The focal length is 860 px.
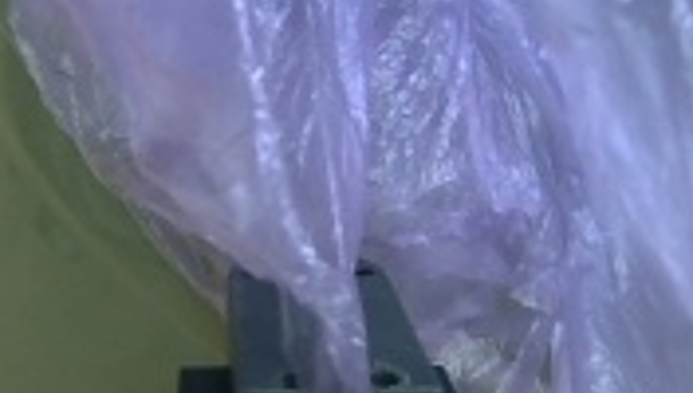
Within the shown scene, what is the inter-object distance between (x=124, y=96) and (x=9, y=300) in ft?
0.279

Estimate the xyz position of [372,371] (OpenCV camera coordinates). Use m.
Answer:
(0.002, 0.018, 0.086)

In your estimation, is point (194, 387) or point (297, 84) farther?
point (297, 84)

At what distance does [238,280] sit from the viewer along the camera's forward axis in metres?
0.106

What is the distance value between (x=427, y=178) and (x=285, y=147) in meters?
0.043

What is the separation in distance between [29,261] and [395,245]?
0.075 meters

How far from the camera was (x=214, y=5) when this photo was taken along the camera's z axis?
105 mm

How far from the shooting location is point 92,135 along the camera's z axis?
0.104 metres

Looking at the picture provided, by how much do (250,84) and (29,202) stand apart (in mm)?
77

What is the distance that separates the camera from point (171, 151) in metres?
0.101

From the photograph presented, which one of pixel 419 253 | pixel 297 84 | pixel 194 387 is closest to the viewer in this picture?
pixel 194 387

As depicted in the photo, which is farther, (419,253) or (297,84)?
(419,253)

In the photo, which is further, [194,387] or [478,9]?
[478,9]

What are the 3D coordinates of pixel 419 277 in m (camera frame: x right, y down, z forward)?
(0.011, 0.013, 0.138)

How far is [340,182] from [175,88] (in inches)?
0.91

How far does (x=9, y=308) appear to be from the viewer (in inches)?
6.67

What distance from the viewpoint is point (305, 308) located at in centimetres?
8.9

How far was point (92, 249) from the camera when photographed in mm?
154

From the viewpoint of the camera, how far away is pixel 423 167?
0.143 metres

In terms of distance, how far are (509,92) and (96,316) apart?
3.40 inches

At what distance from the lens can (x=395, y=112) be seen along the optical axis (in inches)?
5.55

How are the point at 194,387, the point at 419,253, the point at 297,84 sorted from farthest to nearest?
1. the point at 419,253
2. the point at 297,84
3. the point at 194,387

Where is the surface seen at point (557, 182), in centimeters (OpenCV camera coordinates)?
(3.6, -0.2, 15.5)
